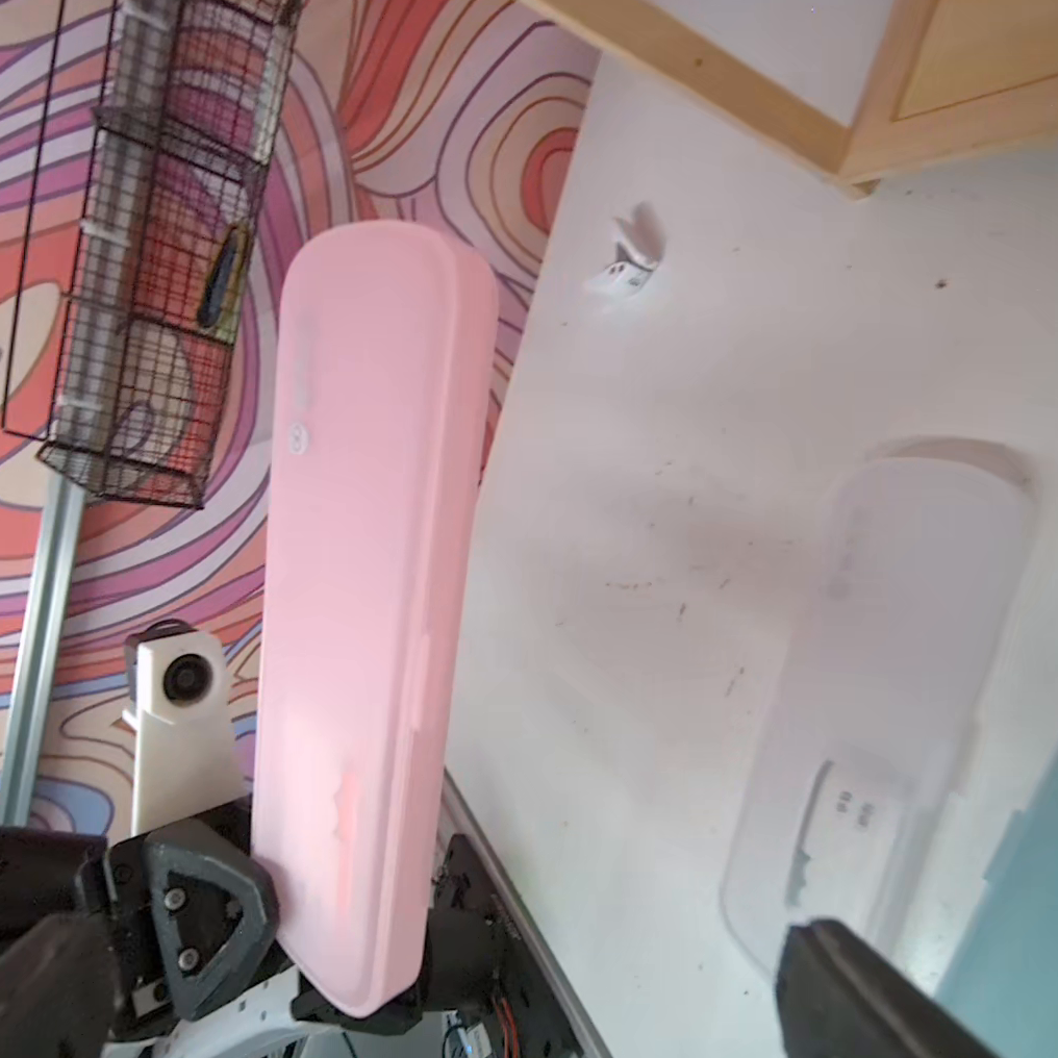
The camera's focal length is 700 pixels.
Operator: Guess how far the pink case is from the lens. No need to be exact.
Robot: 18 cm
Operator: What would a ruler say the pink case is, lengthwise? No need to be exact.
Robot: 22 cm
